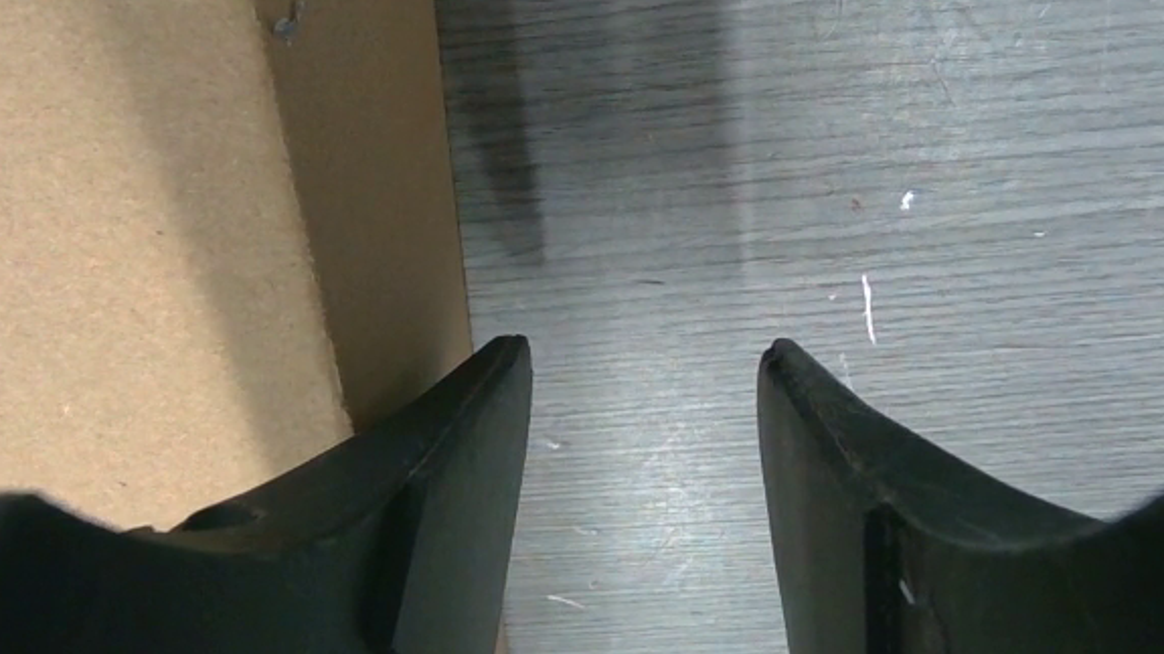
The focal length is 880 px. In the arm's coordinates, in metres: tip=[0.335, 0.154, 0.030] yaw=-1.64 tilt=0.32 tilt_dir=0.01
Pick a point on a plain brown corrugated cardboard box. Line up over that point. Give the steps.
Plain brown corrugated cardboard box: pixel (84, 343)
Where the gripper would land: (641, 290)
Error right in the image ≈ -0.061 m
Error up in the image ≈ 0.033 m (measured in the arm's xy plane; from this camera angle, the point appears below the landing spot)
Image right, in the arm's axes = (cos(yaw), sin(yaw)) = (cos(-1.64), sin(-1.64)) = (-0.069, -0.998)
Image up, in the arm's axes = (-sin(yaw), cos(yaw)) = (0.998, -0.069)
Move = error right · image right + error up · image up = -0.061 · (-0.069, -0.998) + 0.033 · (0.998, -0.069) = (0.037, 0.059) m
Target = tip + move = (0.335, 0.154) + (0.037, 0.059) = (0.372, 0.213) m
Length of the move = √(0.037² + 0.059²) = 0.070 m
Lined up before the move (within 0.02 m)? 0.070 ≥ 0.02, so no
